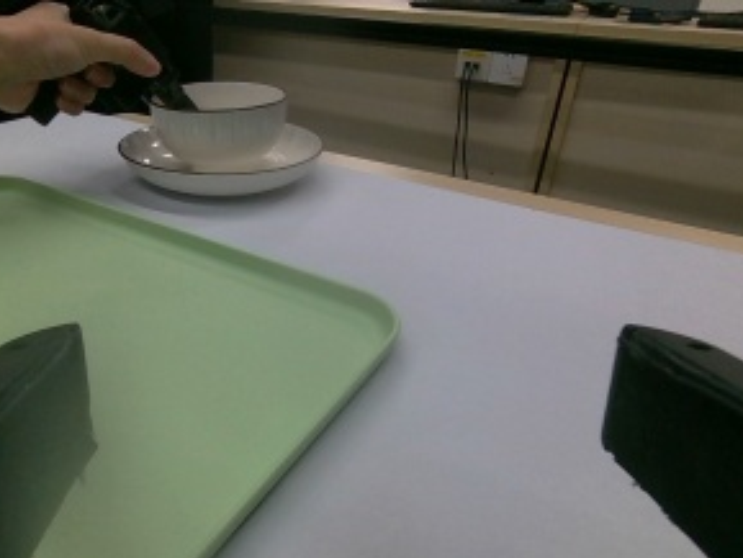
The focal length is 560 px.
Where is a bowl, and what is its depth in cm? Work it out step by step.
Position in the image: (227, 132)
Opposite edges: (152, 123), (284, 123)
Size in pixels = 284 − 152 = 132 px
Physical size ≈ 10.5 cm
Distance = focal length × physical size ÷ size in pixels = 560 × 10.5 ÷ 132 = 44.5 cm
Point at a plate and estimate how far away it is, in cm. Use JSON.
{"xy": [268, 173], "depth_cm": 43.0}
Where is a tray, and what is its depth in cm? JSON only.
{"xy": [235, 343], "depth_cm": 28.3}
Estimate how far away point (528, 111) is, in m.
1.341
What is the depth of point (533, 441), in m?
0.235
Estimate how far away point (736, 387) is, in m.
0.071
